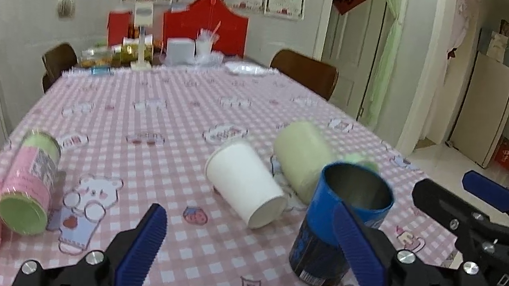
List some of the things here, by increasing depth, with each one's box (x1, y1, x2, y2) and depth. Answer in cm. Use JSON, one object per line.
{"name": "white paper cup", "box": [205, 139, 287, 229], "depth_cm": 27.7}
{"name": "brown chair", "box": [271, 49, 338, 101], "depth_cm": 97.0}

